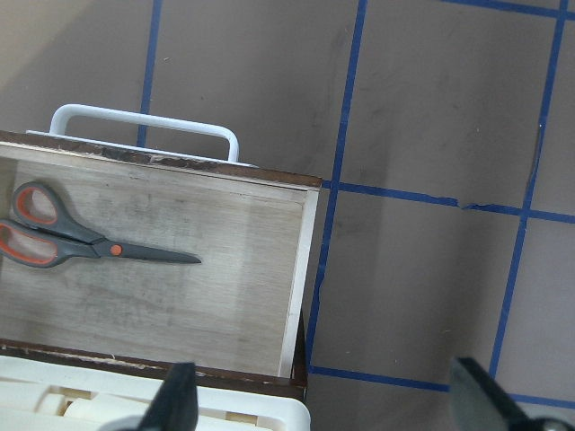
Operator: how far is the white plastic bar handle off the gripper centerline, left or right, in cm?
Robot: Relative to the jaws, the side-to-side position of the white plastic bar handle is 21.0 cm left.
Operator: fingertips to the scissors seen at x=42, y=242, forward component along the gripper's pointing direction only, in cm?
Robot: Counting only the direction the gripper points, the scissors seen at x=42, y=242 are ahead of the jaw tips by 23.8 cm.
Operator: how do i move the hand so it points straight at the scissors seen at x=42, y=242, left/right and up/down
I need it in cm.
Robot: The horizontal and vertical correction to target the scissors seen at x=42, y=242 is 25.1 cm left and 0.8 cm up.
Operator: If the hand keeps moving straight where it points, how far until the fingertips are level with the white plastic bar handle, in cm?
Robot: The forward offset of the white plastic bar handle from the gripper's fingertips along the approach axis is 21.6 cm.
